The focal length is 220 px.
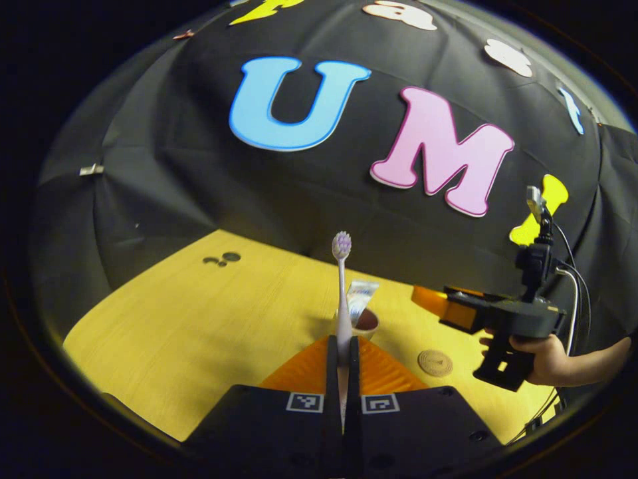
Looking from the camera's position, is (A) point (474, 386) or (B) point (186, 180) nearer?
(A) point (474, 386)

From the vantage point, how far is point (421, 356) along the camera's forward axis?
1.118 ft

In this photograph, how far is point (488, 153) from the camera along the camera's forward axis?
0.379 m

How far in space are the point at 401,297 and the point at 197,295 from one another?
52.7cm

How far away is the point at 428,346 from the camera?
0.376 metres

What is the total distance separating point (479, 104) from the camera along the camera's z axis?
325 millimetres

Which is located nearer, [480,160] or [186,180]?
[480,160]

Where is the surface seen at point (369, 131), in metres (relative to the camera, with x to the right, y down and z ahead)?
(0.110, -0.291, 0.433)

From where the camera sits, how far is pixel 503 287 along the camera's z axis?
1.818 ft

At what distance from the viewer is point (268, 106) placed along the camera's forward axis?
1.371 feet

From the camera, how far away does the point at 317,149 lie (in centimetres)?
47.3

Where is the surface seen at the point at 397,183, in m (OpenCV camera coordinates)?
(0.189, -0.156, 0.479)

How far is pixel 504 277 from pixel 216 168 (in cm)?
101.7

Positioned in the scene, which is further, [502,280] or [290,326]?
[502,280]

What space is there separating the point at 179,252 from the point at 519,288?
1.184 m

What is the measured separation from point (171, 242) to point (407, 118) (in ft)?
2.584

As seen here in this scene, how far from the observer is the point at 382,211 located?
1.737ft
